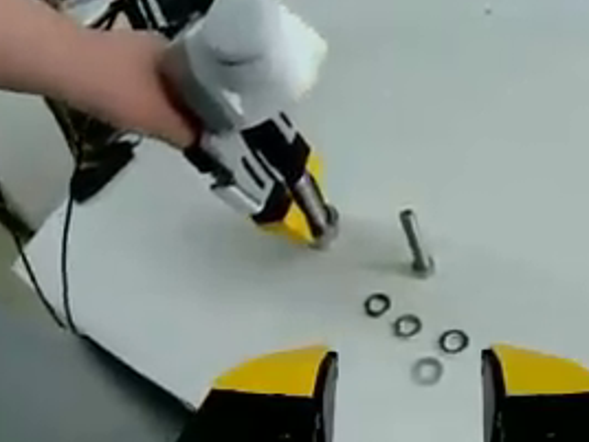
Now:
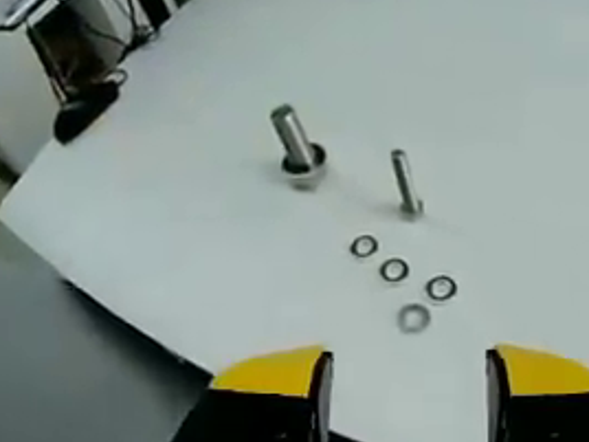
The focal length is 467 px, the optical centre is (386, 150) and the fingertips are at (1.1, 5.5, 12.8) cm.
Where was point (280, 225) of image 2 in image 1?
[294, 284]
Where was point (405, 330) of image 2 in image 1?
[418, 382]
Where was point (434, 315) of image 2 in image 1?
[446, 367]
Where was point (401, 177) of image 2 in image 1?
[411, 235]
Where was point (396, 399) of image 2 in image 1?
out of view
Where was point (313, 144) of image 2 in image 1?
[325, 205]
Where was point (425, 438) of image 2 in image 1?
out of view
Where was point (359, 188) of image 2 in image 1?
[371, 247]
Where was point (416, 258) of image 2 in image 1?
[428, 313]
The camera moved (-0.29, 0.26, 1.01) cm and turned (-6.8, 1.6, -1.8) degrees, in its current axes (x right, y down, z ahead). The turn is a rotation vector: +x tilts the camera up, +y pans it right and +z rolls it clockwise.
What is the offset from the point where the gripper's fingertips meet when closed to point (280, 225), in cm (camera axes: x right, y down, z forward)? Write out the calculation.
In image 1: (294, 284)
Lens distortion: small
Without the rotation = (294, 284) rotated by (6.8, -1.6, 1.8) degrees = (280, 223)
Shift in y = 223 - 225 = -2 px, too small to triangulate
Depth by eye: about 34.2 cm
Right of the camera: about -8.0 cm
Down from the camera: about 5.7 cm
Offset = (right, down, depth) - fingertips = (-8.0, 5.7, 34.2) - (1.1, 5.5, 12.8) = (-9.1, 0.2, 21.4) cm
Between the fingers? no
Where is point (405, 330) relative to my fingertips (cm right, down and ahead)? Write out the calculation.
In image 1: (418, 382)
Lens distortion: too large to triangulate
Depth by eye: about 26.3 cm
Right of the camera: about 1.1 cm
Down from the camera: about 10.7 cm
Offset = (right, down, depth) - fingertips = (1.1, 10.7, 26.3) - (1.1, 5.5, 12.8) = (0.0, 5.2, 13.5) cm
Between the fingers? no
